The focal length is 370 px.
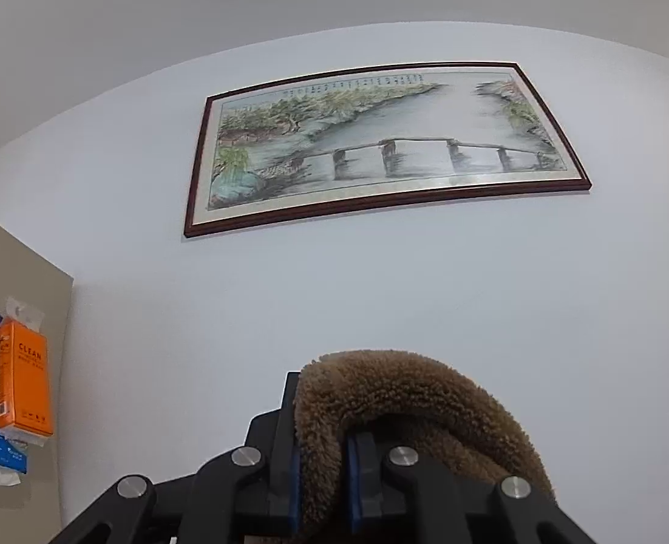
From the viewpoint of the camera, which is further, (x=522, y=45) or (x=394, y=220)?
(x=522, y=45)

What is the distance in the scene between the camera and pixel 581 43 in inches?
50.34

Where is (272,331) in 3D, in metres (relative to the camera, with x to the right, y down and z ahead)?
(-0.136, 0.131, 0.803)

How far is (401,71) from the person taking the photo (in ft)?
3.86

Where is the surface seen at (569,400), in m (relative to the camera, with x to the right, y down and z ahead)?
(0.519, 0.275, 0.664)

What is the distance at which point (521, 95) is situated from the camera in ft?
3.56

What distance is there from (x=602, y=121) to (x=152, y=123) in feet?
5.53

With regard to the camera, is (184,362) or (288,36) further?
(288,36)

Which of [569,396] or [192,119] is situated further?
[192,119]

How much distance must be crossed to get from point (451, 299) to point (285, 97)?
0.87 meters

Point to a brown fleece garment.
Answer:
(406, 401)

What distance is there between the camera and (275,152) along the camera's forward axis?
105.0 cm

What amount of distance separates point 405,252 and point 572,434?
57.2 centimetres

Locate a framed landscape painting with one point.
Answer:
[388,140]

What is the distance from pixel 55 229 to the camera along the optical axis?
1058 millimetres

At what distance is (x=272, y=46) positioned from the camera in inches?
53.45

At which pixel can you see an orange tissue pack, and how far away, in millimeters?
(23, 389), 562 millimeters

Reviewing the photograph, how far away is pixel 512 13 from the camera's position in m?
1.27

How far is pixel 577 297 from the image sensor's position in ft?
2.49

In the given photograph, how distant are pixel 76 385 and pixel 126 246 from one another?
42.8 cm
